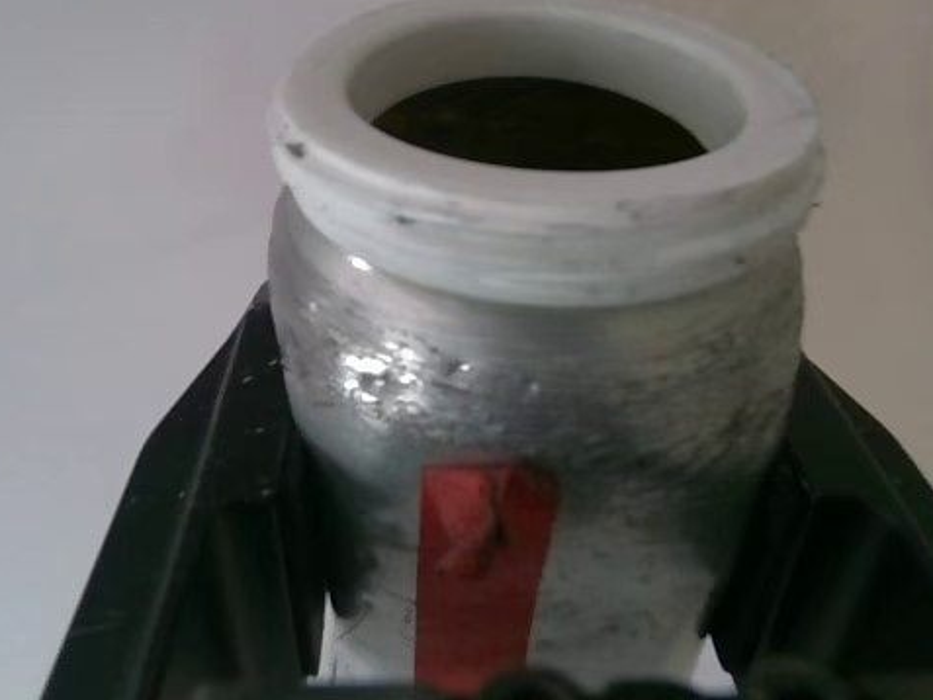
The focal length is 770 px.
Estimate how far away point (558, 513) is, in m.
0.058
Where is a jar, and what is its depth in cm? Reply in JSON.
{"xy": [583, 331], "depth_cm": 5.3}
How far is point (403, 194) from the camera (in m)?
0.051
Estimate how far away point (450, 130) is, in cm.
7.0
